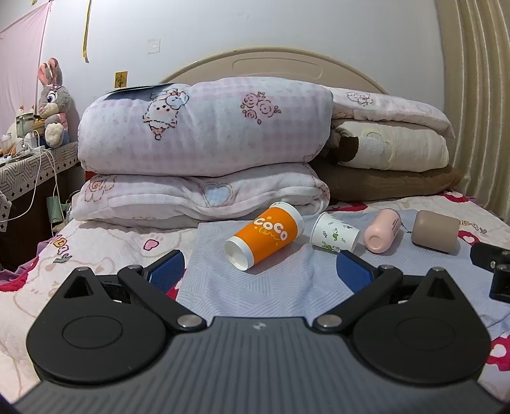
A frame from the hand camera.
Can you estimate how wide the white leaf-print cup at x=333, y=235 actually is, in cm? 6.0
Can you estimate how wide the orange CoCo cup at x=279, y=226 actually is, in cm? 6.6
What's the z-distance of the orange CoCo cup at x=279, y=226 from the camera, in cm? 40.9
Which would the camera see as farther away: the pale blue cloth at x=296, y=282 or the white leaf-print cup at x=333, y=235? white leaf-print cup
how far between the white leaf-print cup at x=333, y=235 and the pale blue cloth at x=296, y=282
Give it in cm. 11.5
